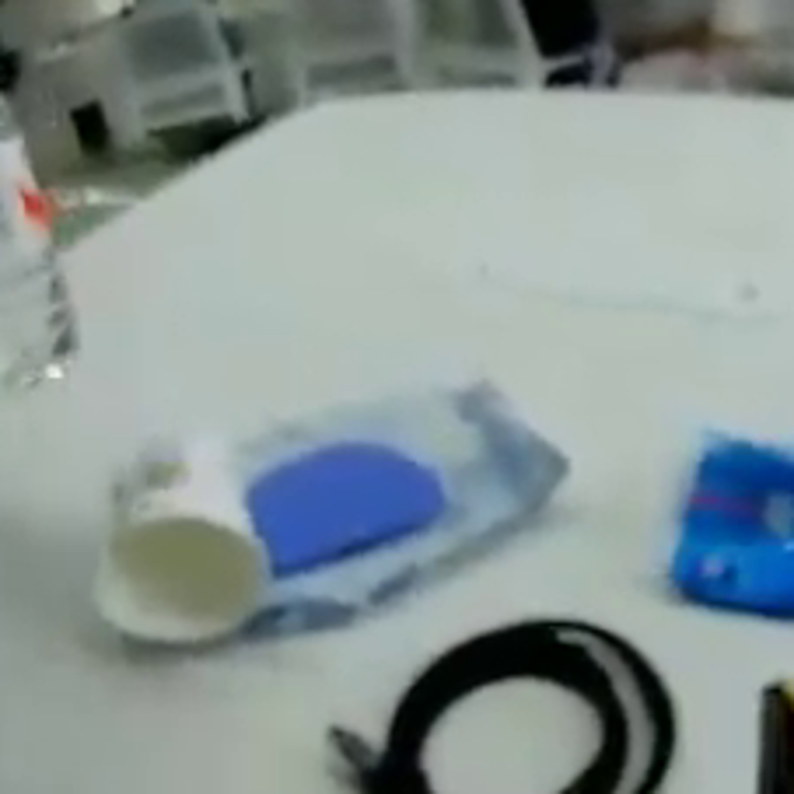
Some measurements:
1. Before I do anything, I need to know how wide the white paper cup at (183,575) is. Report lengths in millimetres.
60 mm.
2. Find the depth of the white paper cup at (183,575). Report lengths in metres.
0.294 m.
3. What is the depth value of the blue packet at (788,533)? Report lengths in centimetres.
27.7 cm.
